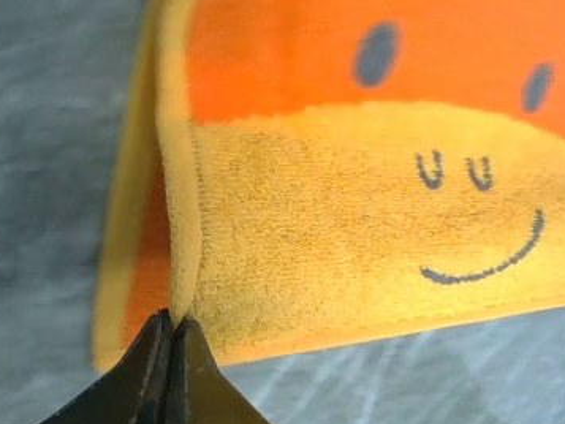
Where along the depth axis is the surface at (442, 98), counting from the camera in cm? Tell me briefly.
Somewhere near 23.3 centimetres.
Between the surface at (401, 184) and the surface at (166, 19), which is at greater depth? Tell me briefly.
The surface at (401, 184) is further.
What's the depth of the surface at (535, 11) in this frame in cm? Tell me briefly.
Roughly 24.3 centimetres.
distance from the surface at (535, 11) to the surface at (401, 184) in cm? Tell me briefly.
About 8.8 centimetres, straight-line.
